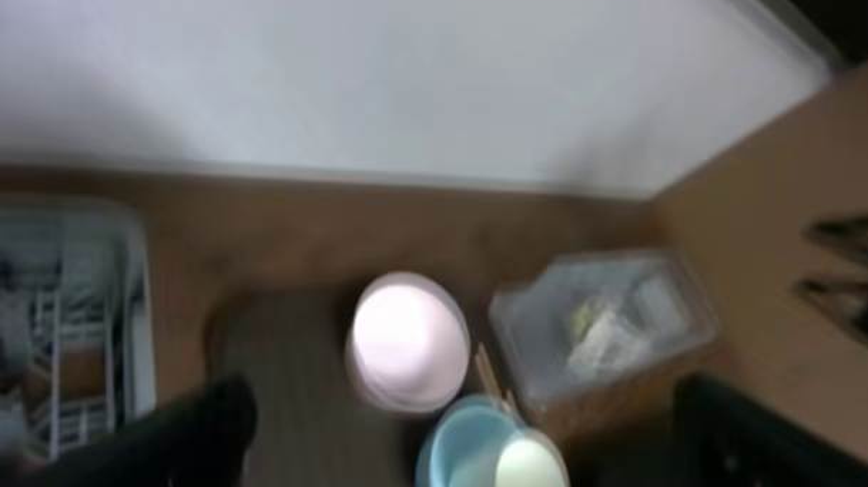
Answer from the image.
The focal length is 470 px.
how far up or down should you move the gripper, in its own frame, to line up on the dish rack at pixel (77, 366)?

0.142 meters down.

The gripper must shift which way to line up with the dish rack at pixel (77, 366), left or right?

Left.

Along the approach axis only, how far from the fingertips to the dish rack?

0.164 meters.

